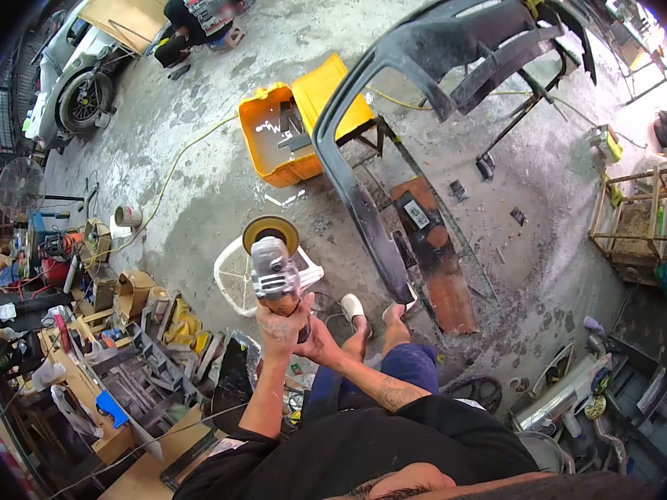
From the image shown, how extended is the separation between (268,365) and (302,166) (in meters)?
0.731

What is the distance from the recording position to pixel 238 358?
1010mm

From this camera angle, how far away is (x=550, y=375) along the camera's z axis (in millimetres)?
1106

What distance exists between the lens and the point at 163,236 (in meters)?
1.681

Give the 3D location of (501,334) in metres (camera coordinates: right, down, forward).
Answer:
(1.024, 0.508, 1.250)

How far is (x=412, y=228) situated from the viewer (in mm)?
770

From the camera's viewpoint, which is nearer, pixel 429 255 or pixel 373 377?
pixel 373 377

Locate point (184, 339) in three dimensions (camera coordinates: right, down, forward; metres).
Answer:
(-1.133, 0.663, 1.604)

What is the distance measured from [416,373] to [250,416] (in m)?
0.443

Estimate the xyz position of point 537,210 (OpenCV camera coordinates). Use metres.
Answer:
(1.258, -0.259, 1.206)

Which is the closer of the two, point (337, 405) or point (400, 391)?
point (400, 391)

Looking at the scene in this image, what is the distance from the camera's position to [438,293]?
77.2 cm

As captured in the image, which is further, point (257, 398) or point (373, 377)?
point (373, 377)

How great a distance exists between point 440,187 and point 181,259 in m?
1.793

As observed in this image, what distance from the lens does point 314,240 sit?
1.427 metres

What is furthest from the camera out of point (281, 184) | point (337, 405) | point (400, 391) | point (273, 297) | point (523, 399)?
point (523, 399)

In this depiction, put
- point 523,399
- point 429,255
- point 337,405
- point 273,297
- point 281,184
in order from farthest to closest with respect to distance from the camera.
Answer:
point 523,399 > point 281,184 > point 429,255 > point 337,405 > point 273,297

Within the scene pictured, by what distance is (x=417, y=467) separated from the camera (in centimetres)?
8.3

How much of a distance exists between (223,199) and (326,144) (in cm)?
113.9

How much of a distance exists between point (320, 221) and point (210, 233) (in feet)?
2.516

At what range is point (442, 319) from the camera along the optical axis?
2.549 ft

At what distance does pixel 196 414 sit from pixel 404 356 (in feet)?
5.281

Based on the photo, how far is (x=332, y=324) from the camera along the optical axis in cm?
145.6
